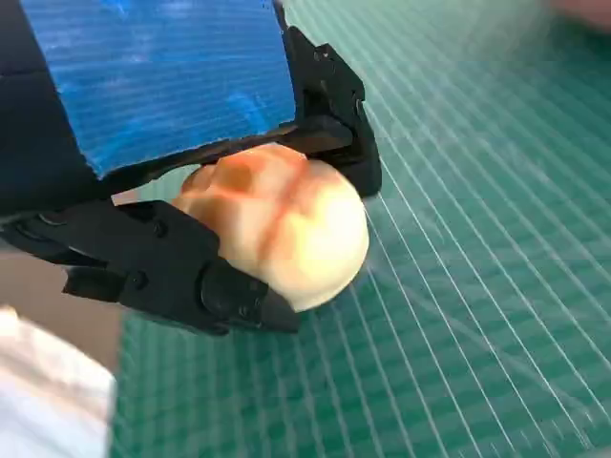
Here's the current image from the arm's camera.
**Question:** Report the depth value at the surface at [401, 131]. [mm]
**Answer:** 213

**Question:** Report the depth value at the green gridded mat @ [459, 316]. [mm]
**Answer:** 141

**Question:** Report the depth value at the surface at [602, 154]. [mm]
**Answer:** 164

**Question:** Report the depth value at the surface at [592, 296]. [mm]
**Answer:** 131

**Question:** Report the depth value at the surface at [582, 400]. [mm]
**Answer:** 114

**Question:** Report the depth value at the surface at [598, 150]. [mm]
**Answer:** 166

